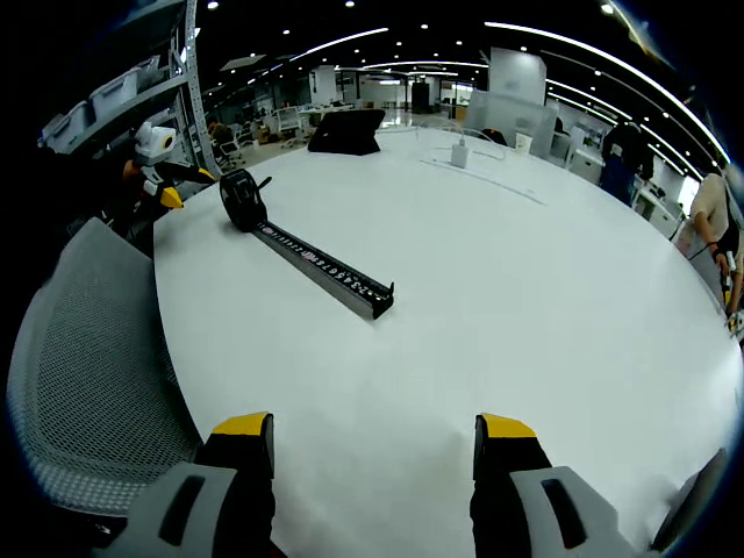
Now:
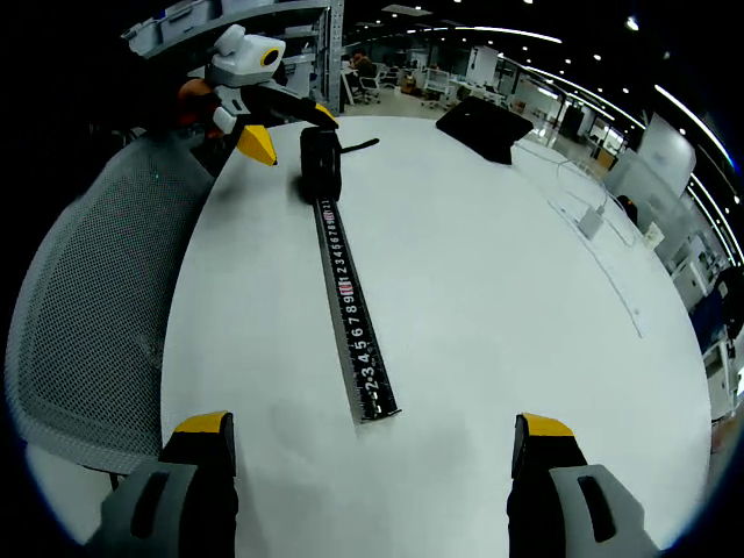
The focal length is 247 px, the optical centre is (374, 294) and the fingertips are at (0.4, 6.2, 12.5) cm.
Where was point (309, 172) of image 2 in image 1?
[235, 212]
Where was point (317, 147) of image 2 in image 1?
[236, 185]
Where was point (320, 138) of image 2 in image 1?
[237, 178]
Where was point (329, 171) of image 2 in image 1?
[253, 200]
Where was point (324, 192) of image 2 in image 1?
[256, 220]
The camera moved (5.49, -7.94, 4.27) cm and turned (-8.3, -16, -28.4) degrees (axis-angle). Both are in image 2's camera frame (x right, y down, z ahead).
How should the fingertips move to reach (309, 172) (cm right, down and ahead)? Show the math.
In image 1: (235, 212)
Lens distortion: too large to triangulate
Depth ≈ 26.0 cm
Right of the camera ≈ -7.7 cm
Down from the camera ≈ -14.5 cm
From the fingertips = (right, down, depth) - fingertips = (-7.7, -14.5, 26.0) - (0.4, 6.2, 12.5) = (-8.1, -20.7, 13.5) cm
Would closing now pinch that exact spot? no
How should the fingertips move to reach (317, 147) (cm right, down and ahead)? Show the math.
In image 1: (236, 185)
Lens distortion: too large to triangulate
Depth ≈ 23.9 cm
Right of the camera ≈ -6.4 cm
Down from the camera ≈ -16.8 cm
From the fingertips = (right, down, depth) - fingertips = (-6.4, -16.8, 23.9) - (0.4, 6.2, 12.5) = (-6.8, -23.0, 11.4) cm
Would closing now pinch that exact spot? no
